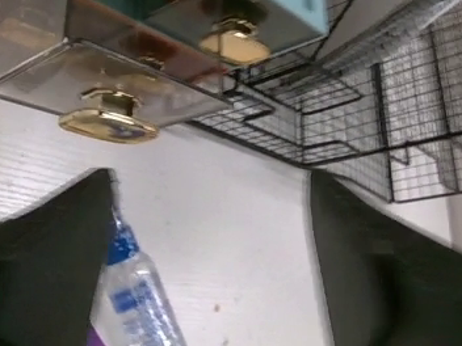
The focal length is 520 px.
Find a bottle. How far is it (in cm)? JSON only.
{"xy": [134, 288], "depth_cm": 31.4}
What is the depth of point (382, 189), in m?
0.658
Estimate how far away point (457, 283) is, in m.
0.065
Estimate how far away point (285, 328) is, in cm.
44.3
